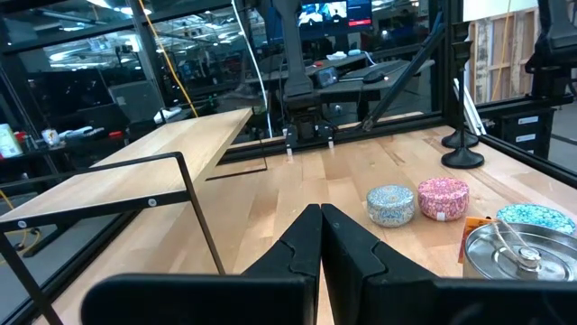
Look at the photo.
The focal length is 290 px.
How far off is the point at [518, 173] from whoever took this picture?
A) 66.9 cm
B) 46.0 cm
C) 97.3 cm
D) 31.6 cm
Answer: B)
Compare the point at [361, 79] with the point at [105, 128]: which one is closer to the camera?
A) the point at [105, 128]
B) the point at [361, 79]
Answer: B)
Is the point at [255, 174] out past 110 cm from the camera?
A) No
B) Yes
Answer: A)
